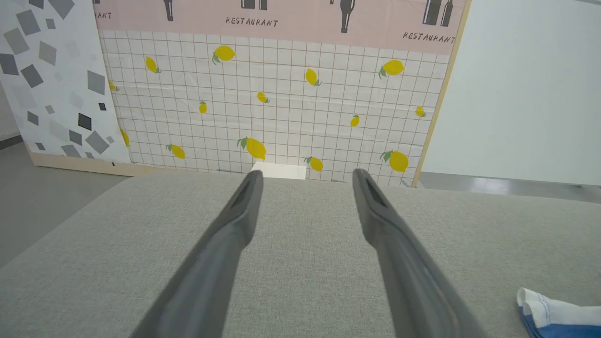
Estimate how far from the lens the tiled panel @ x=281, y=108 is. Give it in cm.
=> Roughly 86.8 centimeters.
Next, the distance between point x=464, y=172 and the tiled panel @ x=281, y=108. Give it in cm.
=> Roughly 96.2 centimeters.
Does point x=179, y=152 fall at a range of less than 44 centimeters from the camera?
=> No.
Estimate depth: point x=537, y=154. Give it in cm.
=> Roughly 106.2 centimeters.
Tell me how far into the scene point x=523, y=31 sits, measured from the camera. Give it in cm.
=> Roughly 85.4 centimeters.
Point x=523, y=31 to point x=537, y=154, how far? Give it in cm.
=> Roughly 59.3 centimeters.
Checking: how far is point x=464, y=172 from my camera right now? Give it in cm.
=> Roughly 112.5 centimeters.
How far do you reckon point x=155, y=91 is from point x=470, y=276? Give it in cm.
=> Roughly 104.0 centimeters.
